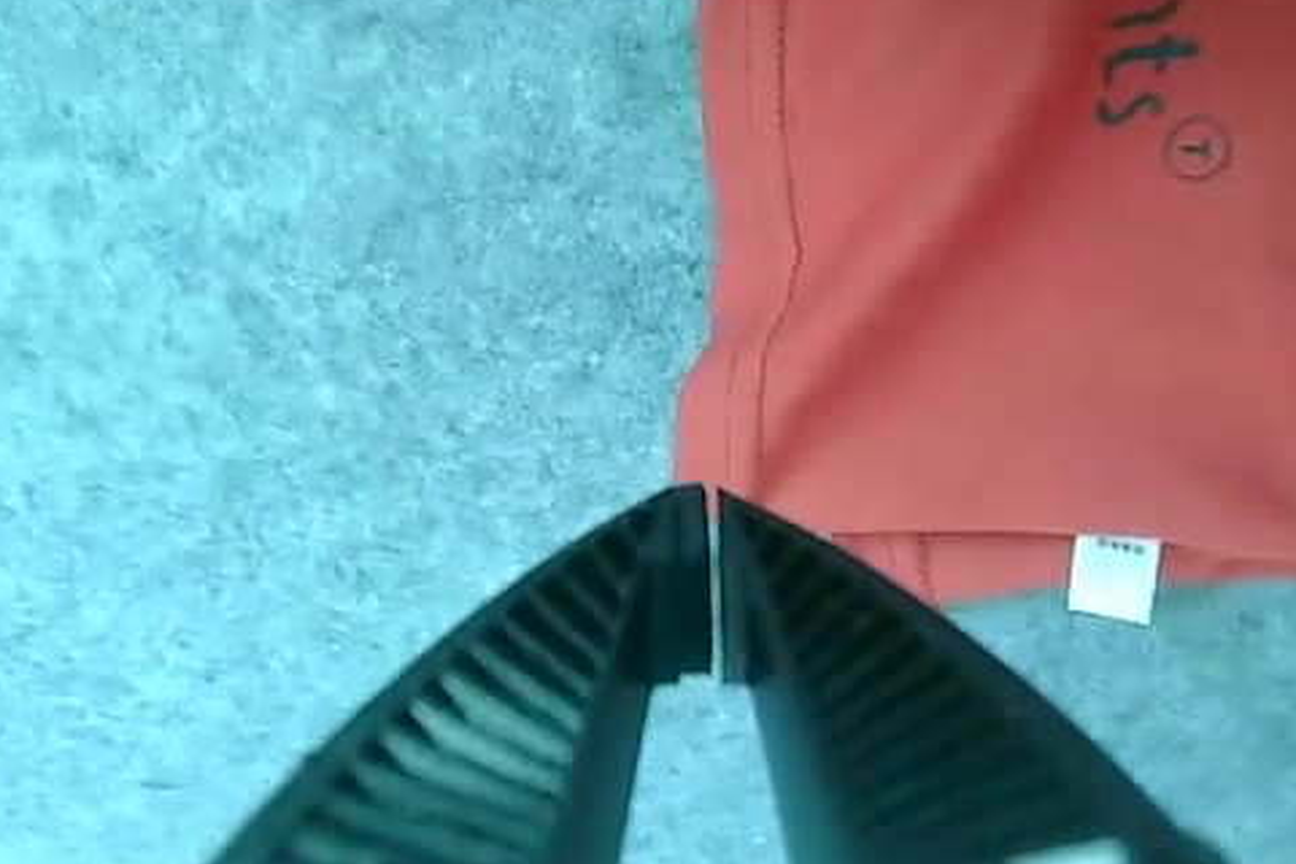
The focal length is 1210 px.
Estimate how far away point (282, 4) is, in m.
0.252
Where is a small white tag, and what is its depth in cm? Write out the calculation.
Position in the image: (1116, 571)
Endpoints: (1073, 572), (1156, 582)
Size in pixels = √((1156 - 1073)² + (582 - 572)²) = 84 px
True size ≈ 1.6 cm
Depth = focal length · true size / size in pixels = 1210 · 1.6 / 84 = 23.0 cm
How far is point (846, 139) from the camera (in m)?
0.206
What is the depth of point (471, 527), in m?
0.268
